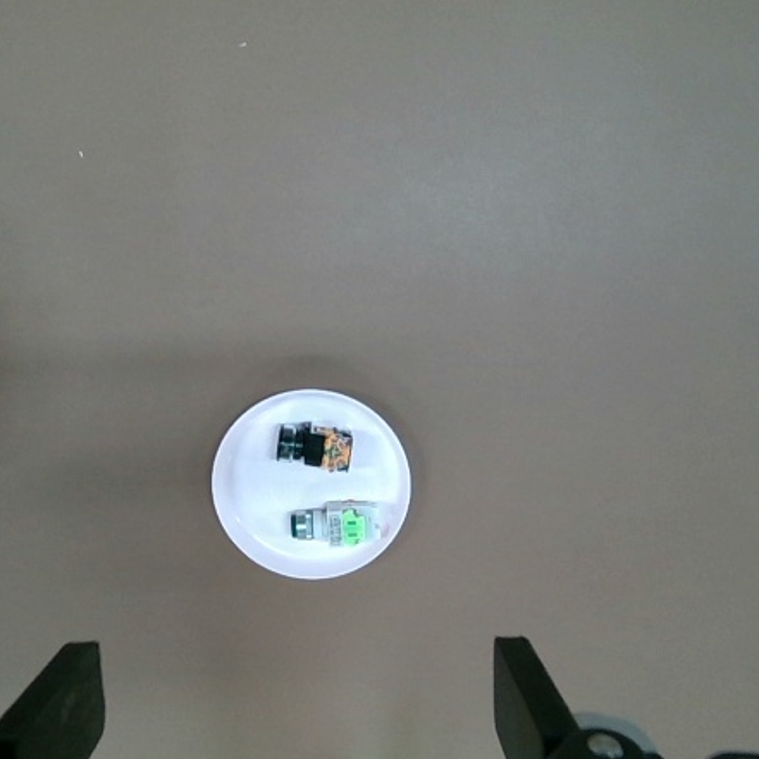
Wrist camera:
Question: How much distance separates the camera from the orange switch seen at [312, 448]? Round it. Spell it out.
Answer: Sixty-one centimetres.

